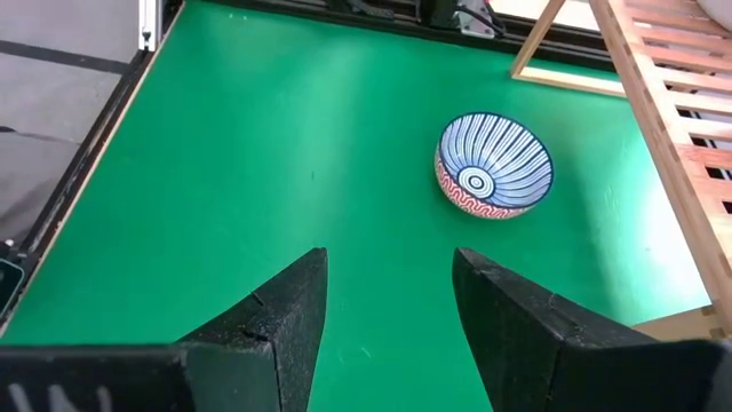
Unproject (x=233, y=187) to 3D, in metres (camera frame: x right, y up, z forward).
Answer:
(-0.131, 0.019, 0.378)

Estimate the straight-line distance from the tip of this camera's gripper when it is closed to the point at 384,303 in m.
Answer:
0.241

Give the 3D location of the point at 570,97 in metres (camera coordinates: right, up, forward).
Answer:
(0.293, 0.152, 0.521)

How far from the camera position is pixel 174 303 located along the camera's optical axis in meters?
0.314

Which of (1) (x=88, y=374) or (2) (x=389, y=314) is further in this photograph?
(2) (x=389, y=314)

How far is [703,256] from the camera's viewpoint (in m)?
0.220

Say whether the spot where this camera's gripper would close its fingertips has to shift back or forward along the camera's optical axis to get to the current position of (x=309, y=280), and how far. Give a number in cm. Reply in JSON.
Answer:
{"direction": "back", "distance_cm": 2.7}

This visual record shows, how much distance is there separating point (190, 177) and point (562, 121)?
46.4 cm

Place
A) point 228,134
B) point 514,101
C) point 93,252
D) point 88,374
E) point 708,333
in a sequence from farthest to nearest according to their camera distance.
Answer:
point 514,101 > point 228,134 > point 93,252 > point 708,333 > point 88,374

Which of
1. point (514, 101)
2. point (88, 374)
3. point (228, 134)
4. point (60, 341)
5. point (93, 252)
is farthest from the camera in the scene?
point (514, 101)

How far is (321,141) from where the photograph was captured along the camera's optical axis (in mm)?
422

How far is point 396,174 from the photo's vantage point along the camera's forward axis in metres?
0.414

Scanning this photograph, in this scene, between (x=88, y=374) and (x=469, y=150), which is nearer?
(x=88, y=374)

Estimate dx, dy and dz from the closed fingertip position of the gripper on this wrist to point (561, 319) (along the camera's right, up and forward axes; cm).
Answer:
(2.5, -0.2, -4.3)

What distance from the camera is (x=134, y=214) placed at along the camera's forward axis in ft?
1.145

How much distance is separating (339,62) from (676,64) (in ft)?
1.161

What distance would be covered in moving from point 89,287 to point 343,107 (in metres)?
0.315

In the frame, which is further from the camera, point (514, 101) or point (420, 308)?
point (514, 101)

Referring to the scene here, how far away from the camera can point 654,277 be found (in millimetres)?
392

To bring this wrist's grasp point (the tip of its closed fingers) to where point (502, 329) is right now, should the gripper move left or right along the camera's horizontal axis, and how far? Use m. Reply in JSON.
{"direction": "right", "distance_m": 0.020}

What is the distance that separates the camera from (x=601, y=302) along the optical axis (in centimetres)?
36.9

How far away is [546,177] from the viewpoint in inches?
14.66

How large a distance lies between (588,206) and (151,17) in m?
0.572

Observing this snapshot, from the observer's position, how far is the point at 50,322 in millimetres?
295

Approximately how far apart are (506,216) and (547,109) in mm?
231

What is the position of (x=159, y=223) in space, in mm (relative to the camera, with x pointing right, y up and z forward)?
(-191, -17, 348)
